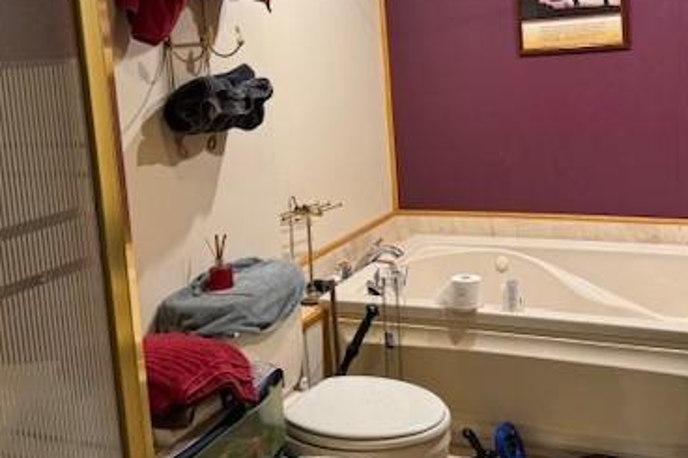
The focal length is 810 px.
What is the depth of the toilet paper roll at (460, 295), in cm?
304.1
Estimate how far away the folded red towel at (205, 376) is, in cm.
188.6
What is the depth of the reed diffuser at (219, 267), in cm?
239.3
